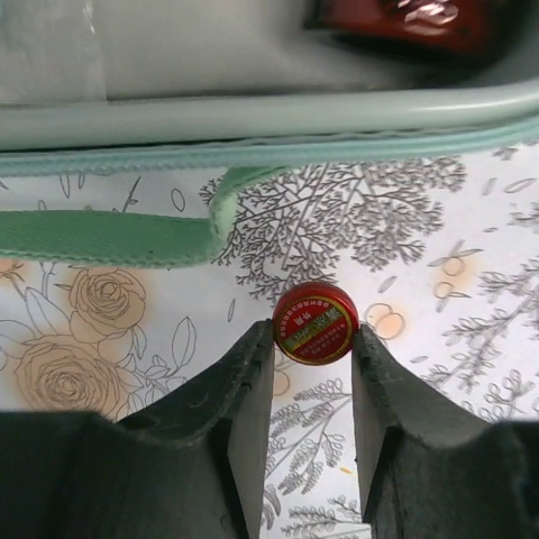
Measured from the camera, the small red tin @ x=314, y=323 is 6 inches away.
